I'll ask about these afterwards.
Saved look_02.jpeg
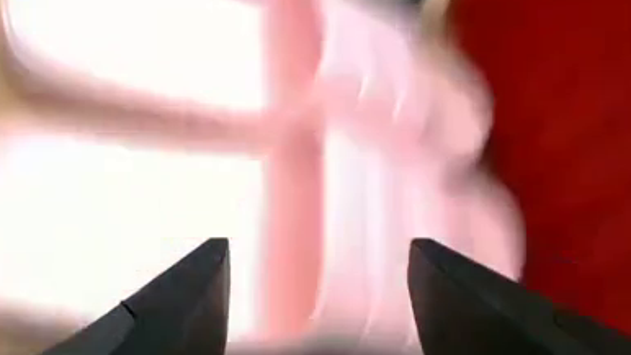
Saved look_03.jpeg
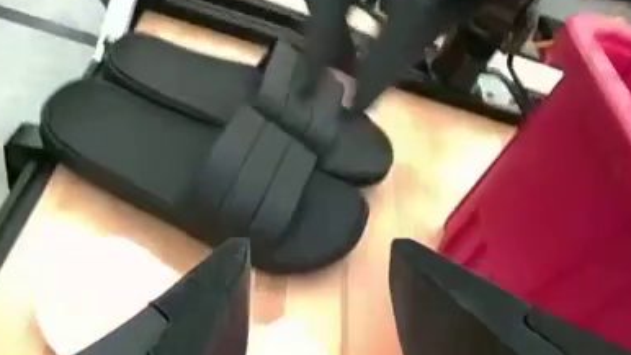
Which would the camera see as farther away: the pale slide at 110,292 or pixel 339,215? That would be pixel 339,215.
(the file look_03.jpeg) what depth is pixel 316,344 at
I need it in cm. Somewhere near 35.3cm.
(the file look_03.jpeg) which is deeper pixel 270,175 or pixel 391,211 Pixel 391,211 is further.
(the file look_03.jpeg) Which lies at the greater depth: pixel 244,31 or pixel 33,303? That's pixel 244,31.
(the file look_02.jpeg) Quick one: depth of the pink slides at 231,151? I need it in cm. Depth: 25.4cm.
